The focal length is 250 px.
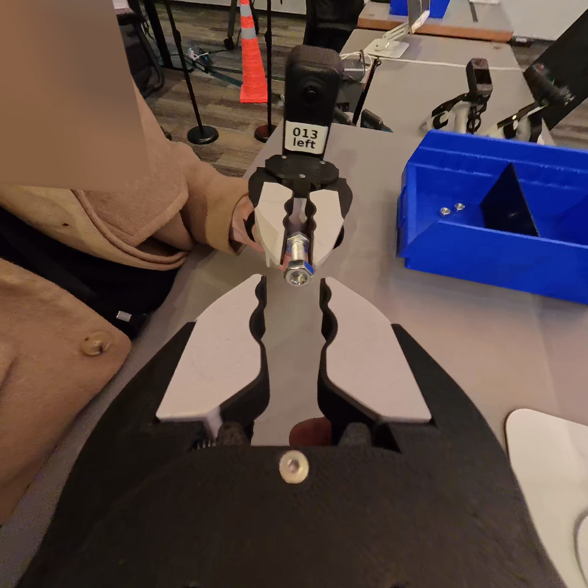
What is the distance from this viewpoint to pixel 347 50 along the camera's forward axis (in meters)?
1.148

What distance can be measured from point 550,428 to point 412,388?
1.057ft

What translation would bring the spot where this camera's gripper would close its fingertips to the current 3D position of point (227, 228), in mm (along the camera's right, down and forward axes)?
(-89, -80, 184)

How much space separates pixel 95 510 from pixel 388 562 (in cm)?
5.3

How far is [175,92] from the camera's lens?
241.3 centimetres

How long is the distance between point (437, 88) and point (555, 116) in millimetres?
384

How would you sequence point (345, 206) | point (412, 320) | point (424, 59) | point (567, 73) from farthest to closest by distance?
point (424, 59), point (567, 73), point (412, 320), point (345, 206)

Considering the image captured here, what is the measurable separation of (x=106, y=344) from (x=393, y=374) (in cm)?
27.3

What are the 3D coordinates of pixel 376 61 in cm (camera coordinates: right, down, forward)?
(34.8, -97.8, 103.8)

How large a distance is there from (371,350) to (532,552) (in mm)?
50

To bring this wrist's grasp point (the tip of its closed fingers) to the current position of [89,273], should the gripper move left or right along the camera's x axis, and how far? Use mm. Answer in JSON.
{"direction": "left", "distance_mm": 199}

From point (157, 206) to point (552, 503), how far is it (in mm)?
475

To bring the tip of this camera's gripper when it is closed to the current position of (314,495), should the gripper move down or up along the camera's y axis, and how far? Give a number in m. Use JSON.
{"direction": "down", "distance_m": 0.045}

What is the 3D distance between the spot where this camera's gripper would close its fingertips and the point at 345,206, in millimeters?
103

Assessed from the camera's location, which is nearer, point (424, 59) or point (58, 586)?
point (58, 586)

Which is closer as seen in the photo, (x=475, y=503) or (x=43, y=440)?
(x=475, y=503)

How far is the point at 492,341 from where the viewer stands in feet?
1.025

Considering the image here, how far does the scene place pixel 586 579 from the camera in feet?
0.651

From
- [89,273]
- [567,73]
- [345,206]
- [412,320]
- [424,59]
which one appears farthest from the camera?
[424,59]

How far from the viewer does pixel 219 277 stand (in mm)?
356

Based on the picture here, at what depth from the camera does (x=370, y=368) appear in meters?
0.076

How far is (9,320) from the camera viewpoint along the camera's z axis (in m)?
0.178

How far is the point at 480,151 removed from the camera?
0.388 metres

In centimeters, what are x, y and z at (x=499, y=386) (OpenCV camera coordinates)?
(23.6, 10.6, 28.3)

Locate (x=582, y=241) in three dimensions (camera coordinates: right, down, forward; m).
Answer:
(0.447, -0.081, 0.382)

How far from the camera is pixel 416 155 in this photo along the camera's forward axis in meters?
0.413
